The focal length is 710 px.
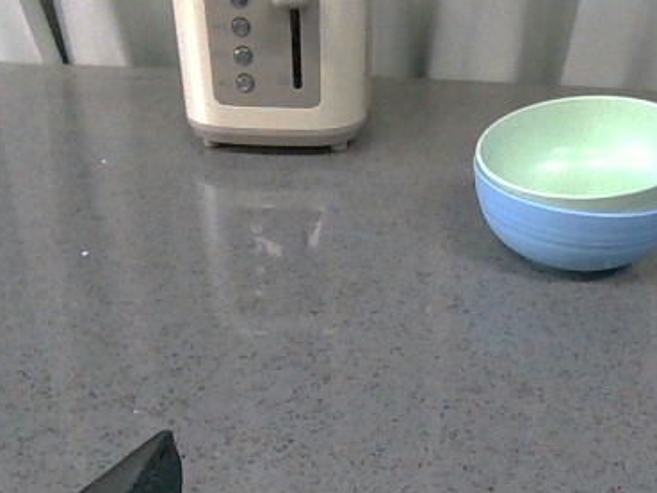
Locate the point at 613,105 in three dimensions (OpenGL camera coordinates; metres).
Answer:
(0.188, 0.093, -0.460)

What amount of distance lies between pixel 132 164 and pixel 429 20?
0.385 meters

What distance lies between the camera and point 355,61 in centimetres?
57.5

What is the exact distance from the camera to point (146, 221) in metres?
0.501

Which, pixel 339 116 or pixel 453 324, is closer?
pixel 453 324

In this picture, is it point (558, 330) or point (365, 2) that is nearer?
point (558, 330)

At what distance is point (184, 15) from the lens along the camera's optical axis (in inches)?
22.05

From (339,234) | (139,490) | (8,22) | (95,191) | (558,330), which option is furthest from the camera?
(8,22)

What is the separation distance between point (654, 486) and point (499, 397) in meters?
0.080

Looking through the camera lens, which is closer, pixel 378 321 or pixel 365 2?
pixel 378 321

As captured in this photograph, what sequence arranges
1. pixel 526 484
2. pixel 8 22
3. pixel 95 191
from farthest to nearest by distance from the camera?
pixel 8 22
pixel 95 191
pixel 526 484

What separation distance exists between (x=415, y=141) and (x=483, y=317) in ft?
0.927

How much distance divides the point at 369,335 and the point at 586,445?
12.7cm

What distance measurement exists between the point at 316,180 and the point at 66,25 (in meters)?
0.442

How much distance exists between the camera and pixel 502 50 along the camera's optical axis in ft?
2.606

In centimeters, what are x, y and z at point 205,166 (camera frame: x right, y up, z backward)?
(-9.7, 6.3, -58.9)

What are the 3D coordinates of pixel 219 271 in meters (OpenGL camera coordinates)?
(-0.065, -0.016, -0.439)

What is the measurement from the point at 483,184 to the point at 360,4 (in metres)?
0.206

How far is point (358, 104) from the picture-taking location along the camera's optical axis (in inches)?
23.53

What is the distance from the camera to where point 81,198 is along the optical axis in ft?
1.766

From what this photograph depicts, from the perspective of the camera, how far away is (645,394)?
32.6 cm

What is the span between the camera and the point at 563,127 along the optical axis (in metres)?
0.474

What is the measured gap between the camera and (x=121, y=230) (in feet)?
1.609
